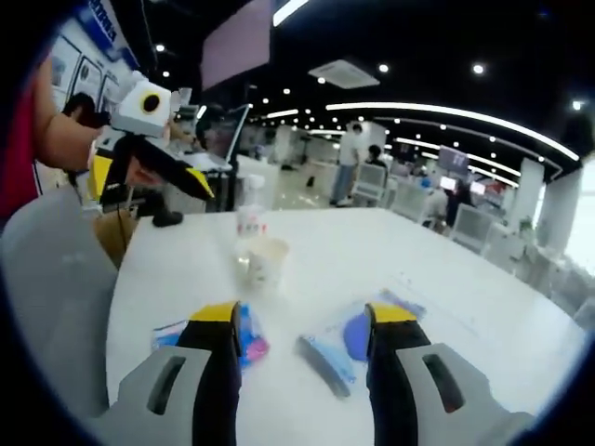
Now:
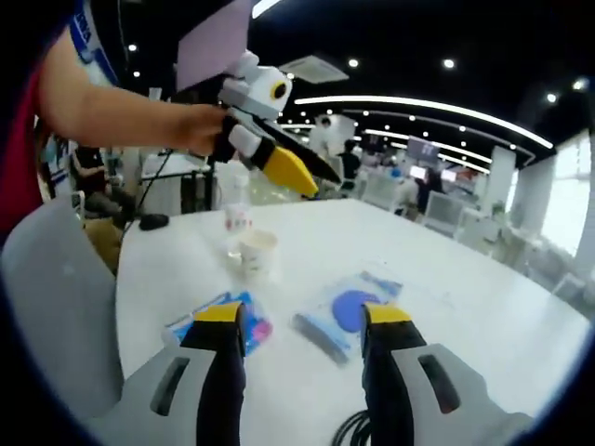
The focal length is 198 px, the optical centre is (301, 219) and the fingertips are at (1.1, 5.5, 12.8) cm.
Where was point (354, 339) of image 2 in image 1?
[361, 368]
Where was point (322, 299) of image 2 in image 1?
[332, 320]
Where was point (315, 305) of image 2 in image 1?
[323, 327]
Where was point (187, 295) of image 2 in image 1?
[186, 299]
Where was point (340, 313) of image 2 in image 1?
[351, 339]
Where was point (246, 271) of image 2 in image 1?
[253, 281]
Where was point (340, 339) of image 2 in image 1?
[346, 369]
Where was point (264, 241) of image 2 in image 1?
[273, 249]
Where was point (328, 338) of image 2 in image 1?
[333, 368]
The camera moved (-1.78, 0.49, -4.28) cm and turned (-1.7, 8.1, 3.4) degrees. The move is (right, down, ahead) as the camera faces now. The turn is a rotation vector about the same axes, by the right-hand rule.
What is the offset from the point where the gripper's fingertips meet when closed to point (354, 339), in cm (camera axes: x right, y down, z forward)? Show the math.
In image 1: (361, 368)
Lens distortion: too large to triangulate
Depth: about 24.3 cm
Right of the camera: about 7.7 cm
Down from the camera: about 17.5 cm
From the fingertips = (right, down, depth) - fingertips = (7.7, 17.5, 24.3) - (1.1, 5.5, 12.8) = (6.6, 12.0, 11.5) cm
Between the fingers? no
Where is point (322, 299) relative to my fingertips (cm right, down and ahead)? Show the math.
In image 1: (332, 320)
Lens distortion: too large to triangulate
Depth: about 32.4 cm
Right of the camera: about 3.6 cm
Down from the camera: about 14.0 cm
From the fingertips = (right, down, depth) - fingertips = (3.6, 14.0, 32.4) - (1.1, 5.5, 12.8) = (2.5, 8.5, 19.6) cm
Between the fingers? no
